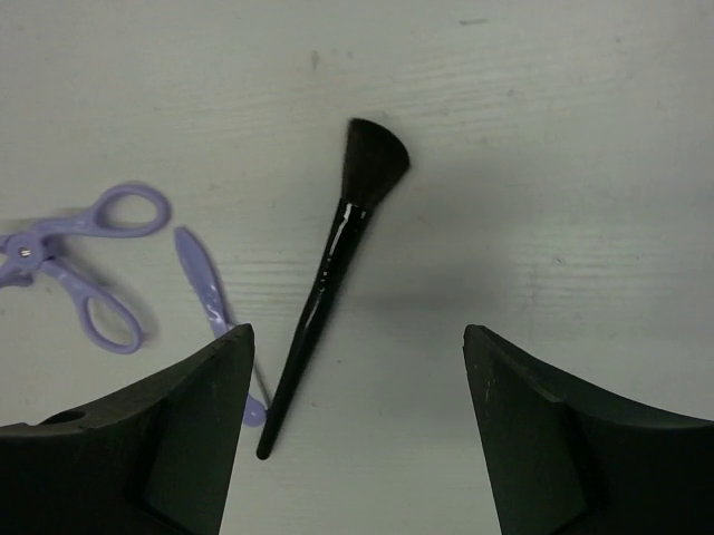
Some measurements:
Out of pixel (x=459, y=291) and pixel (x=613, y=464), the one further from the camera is pixel (x=459, y=291).
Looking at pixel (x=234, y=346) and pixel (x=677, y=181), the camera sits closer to pixel (x=234, y=346).
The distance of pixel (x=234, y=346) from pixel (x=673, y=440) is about 10.7cm.
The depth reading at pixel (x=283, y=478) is 23.1cm.
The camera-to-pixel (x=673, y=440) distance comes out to 5.0cm.
